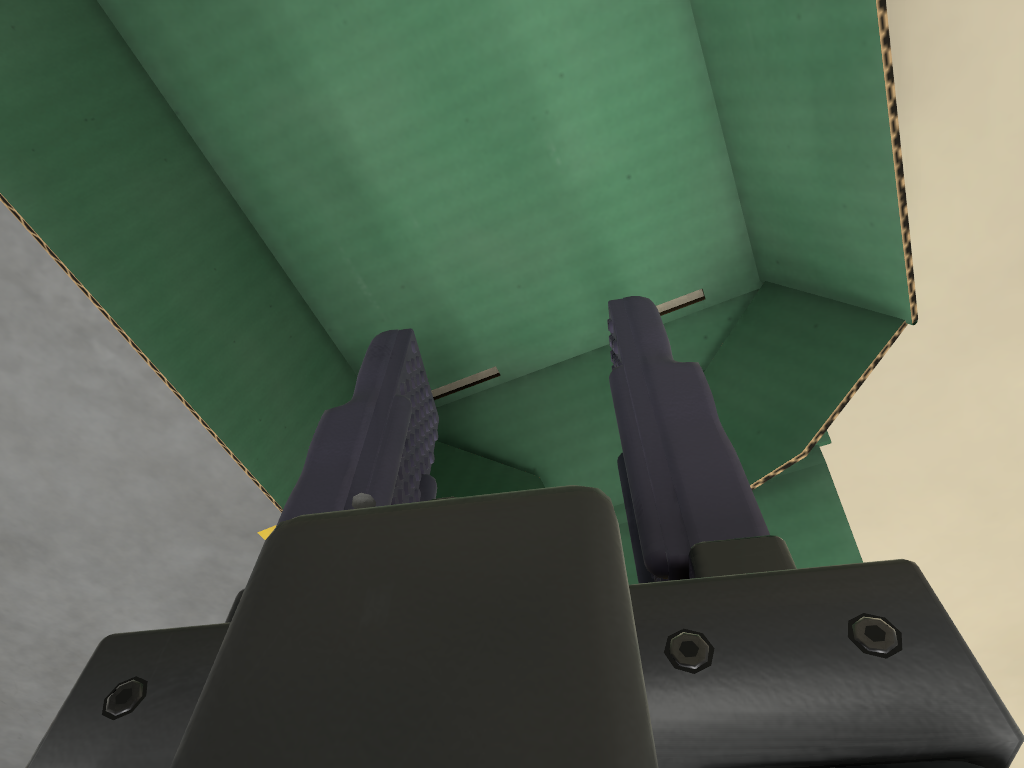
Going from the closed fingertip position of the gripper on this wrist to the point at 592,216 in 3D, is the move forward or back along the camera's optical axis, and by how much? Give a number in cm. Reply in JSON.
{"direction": "forward", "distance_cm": 5.8}

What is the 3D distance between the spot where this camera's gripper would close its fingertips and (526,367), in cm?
9.2

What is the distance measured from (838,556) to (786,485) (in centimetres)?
2.7

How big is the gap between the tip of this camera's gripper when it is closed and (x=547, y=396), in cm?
9.2

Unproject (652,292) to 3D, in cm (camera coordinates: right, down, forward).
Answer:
(5.0, -3.3, 23.2)

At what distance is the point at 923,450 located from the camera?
277 mm

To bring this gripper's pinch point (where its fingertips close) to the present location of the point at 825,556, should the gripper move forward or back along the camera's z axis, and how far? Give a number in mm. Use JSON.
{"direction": "forward", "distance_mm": 54}

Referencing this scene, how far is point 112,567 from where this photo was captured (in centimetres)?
160.4

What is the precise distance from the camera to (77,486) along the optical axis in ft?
4.76

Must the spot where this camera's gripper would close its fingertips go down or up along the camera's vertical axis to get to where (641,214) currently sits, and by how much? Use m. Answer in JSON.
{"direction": "up", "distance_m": 0.051}

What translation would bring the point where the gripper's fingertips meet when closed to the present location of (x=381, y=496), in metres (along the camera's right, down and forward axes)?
(-0.023, 0.024, -0.050)

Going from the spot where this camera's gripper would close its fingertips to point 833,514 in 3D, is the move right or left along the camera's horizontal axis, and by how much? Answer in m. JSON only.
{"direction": "right", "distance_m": 0.105}

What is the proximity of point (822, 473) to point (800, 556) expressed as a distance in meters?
0.03

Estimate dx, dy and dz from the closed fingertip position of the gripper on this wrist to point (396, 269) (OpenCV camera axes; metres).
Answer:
(-0.042, -0.035, 0.069)

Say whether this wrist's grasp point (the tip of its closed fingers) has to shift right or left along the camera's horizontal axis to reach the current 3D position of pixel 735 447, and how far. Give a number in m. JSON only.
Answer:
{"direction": "right", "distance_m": 0.070}

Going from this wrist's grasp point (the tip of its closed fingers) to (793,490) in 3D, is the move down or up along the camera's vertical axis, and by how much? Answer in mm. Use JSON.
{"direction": "down", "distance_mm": 41}

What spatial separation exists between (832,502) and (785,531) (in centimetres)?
1.8

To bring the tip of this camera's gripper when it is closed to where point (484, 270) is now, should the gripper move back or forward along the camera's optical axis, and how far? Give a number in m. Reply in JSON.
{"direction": "forward", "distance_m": 0.069}

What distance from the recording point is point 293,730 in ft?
0.14

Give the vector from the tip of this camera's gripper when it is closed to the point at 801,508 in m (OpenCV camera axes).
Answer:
(0.096, 0.047, 0.060)
